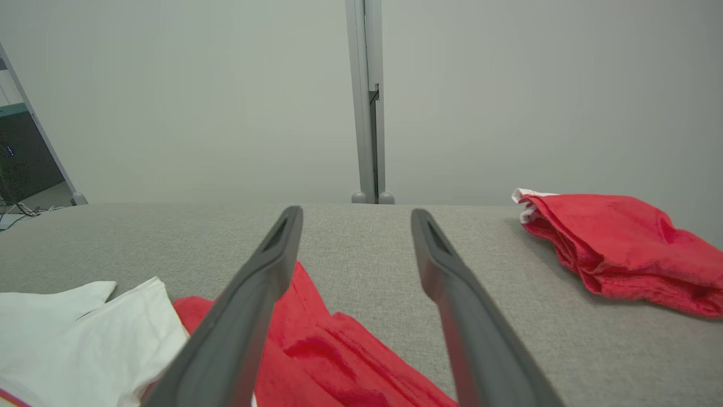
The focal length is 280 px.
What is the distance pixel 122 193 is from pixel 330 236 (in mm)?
893

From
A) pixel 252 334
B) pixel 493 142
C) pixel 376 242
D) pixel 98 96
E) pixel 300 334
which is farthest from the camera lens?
pixel 98 96

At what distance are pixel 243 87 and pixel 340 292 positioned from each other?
576mm

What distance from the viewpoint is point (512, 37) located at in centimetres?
50.1

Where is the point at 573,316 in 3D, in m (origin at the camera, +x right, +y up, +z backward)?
(0.166, -0.091, -0.208)

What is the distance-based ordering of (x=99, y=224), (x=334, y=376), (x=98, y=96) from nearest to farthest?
(x=334, y=376) → (x=99, y=224) → (x=98, y=96)

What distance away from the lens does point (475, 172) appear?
627 millimetres

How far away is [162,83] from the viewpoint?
2.173 feet

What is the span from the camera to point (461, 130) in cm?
59.2

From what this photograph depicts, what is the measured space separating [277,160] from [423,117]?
37.3 cm

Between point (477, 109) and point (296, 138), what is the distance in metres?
0.412

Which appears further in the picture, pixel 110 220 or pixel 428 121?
pixel 428 121

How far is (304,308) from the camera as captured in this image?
223mm

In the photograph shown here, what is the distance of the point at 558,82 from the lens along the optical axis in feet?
1.698

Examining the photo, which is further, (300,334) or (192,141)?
(192,141)

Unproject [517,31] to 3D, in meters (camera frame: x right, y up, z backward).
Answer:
(0.287, 0.310, -0.494)

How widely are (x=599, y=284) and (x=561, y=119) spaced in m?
0.452

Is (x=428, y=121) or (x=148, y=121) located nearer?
(x=428, y=121)

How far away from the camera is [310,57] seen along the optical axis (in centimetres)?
58.1

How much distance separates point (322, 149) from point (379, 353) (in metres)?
0.555

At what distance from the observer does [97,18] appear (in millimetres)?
613

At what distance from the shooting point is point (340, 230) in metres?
0.342

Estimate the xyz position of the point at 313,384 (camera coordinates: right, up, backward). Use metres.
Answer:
(-0.028, -0.108, -0.159)
